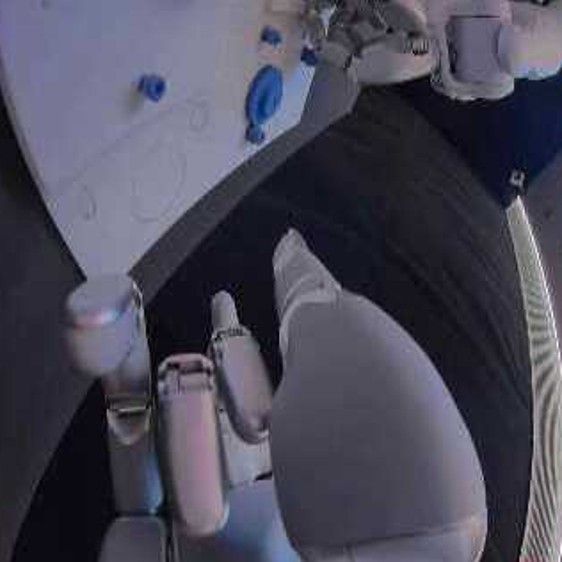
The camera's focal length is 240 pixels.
**The surface at (422,137) and the surface at (175,134): which one is nearer to the camera?**
The surface at (175,134)

**Kindly provide the distance between the surface at (472,342) and the surface at (146,148).**
126.6 centimetres

**Is the surface at (146,148) more remote from the camera than the surface at (457,269)? Answer yes or no.**
No

**the surface at (452,198) further from lens than the surface at (472,342)
Answer yes or no.**
Yes

**300 centimetres: is the surface at (441,164) farther than that from the camera? Answer yes or no.**
No

**Work out how far the surface at (422,137) is from the surface at (441,164).**
28.7 centimetres

